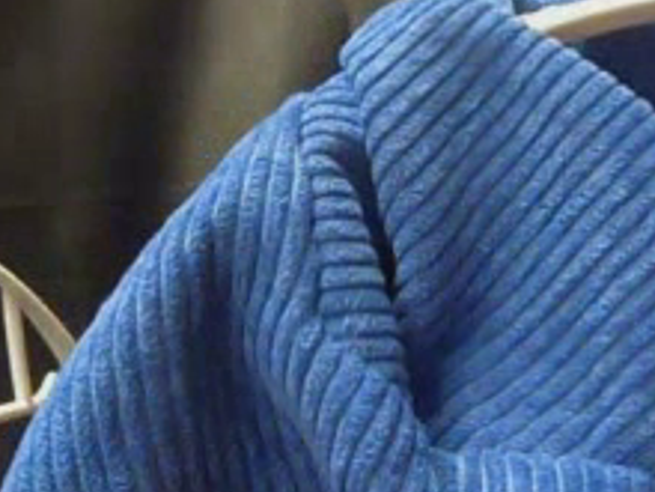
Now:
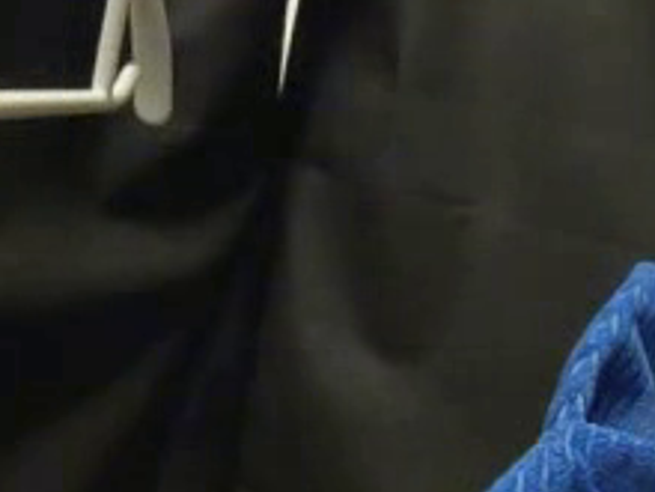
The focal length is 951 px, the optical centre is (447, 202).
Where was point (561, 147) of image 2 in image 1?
hidden
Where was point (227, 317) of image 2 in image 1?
out of view
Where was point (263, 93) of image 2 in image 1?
hidden
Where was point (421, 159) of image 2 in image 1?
hidden
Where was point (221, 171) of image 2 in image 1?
hidden
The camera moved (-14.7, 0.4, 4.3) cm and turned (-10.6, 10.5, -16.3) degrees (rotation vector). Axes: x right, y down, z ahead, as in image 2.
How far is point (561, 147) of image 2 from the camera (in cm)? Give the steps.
In image 1: hidden, so can't triangulate
Depth by eye ≈ 74.1 cm
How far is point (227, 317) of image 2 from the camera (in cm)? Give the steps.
In image 1: out of view, so can't triangulate
Depth by eye ≈ 78.1 cm
